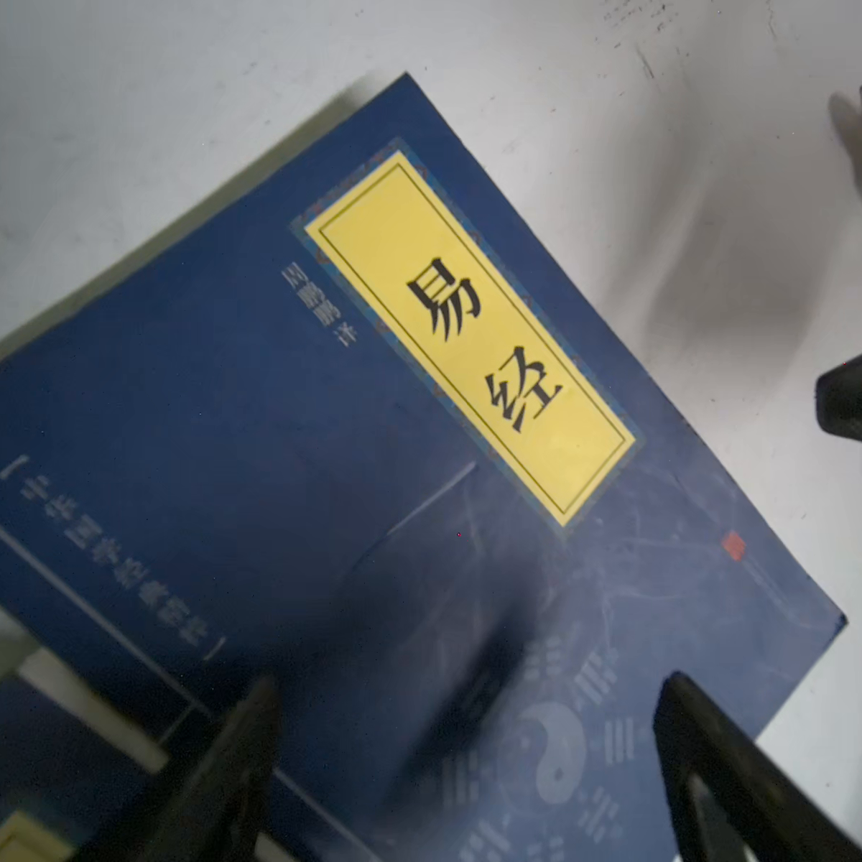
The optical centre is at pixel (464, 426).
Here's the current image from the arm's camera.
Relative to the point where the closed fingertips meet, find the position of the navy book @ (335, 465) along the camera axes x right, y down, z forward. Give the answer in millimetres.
(-28, -42, 13)
